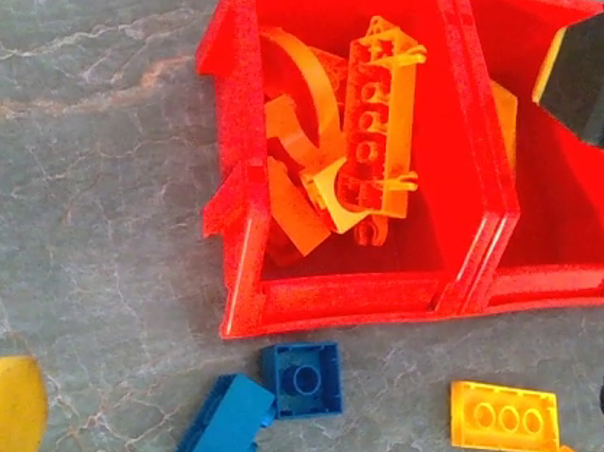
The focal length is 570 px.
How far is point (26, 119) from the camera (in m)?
0.268
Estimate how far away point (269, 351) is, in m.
0.258
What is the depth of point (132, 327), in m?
0.254
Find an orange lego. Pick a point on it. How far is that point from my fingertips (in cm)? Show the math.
Where the fingertips would meet: pixel (319, 383), depth ≈ 9.4 cm
Orange lego: pixel (497, 418), depth ≈ 29.9 cm
Ahead = object depth − fingertip depth = 29.9 − 9.4 = 20.5 cm
Right of the fingertips ≈ 9.7 cm
Down from the fingertips ≈ 9.5 cm
Straight-line distance = √(ahead² + right² + down²) = √(20.5² + 9.7² + 9.5²) = 24.6 cm
